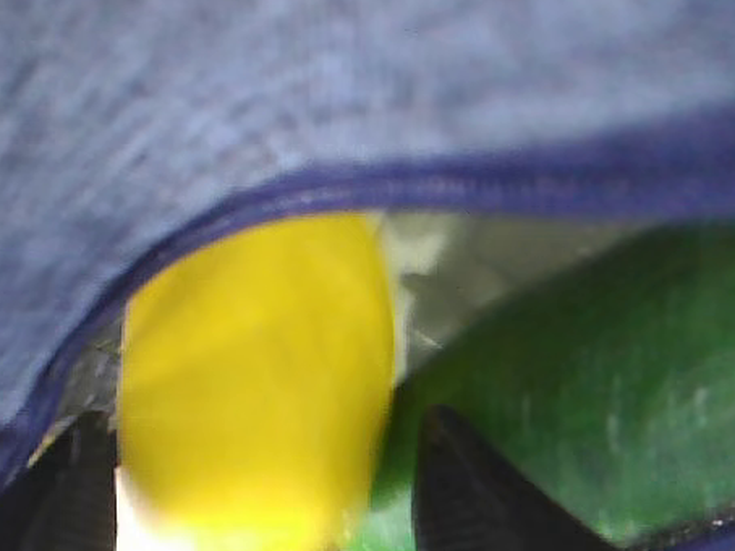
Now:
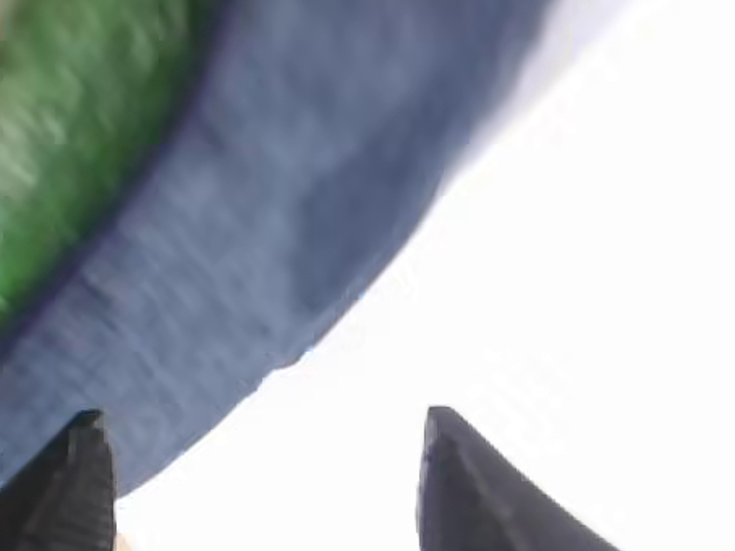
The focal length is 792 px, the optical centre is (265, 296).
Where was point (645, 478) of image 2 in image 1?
out of view
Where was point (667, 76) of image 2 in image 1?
out of view
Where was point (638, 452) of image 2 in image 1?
out of view
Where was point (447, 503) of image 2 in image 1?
on the gripper
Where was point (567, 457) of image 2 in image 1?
out of view
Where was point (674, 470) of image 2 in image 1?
out of view
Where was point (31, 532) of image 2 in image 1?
on the gripper
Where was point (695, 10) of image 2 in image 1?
out of view
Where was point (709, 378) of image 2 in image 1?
out of view
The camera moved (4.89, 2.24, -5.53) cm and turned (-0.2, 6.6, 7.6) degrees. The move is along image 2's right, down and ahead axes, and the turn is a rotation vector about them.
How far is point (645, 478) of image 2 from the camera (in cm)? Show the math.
Same point in image 1: out of view, so can't triangulate
Depth ~ 21.7 cm
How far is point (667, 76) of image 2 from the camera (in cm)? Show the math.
Same point in image 1: out of view, so can't triangulate
Depth ~ 21.4 cm
